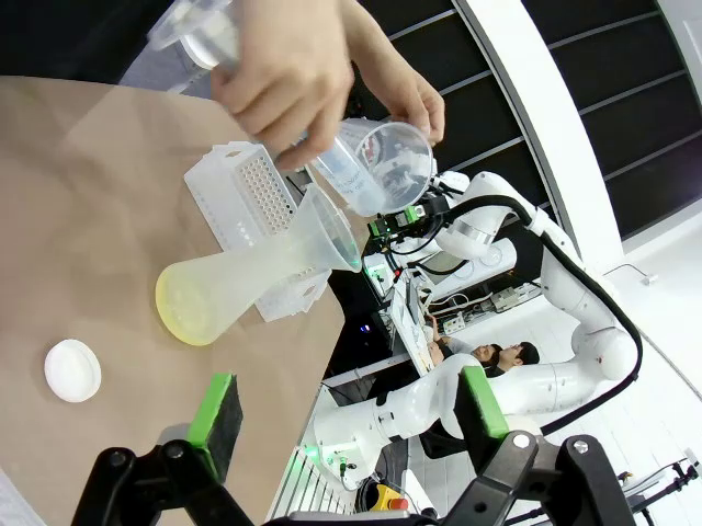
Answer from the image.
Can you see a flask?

yes

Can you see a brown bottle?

no

